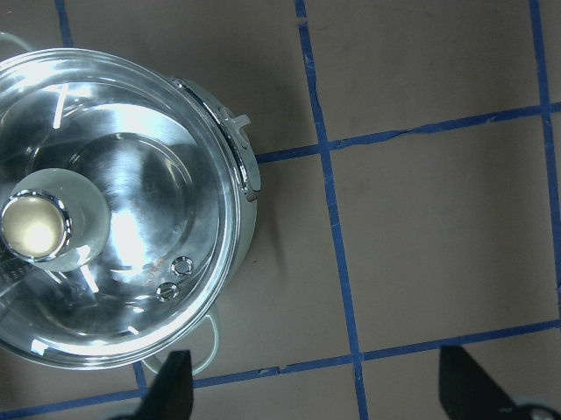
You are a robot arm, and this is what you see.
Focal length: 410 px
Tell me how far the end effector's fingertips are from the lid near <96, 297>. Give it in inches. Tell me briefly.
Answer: 10.9 inches, roughly.
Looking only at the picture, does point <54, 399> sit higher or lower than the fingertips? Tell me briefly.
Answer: Point <54, 399> is lower in the picture.
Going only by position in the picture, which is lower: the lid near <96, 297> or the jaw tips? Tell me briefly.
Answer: In the picture, the jaw tips appear lower than the lid near <96, 297>.
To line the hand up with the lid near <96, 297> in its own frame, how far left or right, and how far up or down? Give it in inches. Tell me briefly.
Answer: Move the gripper 7.1 inches left and 1.7 inches down.
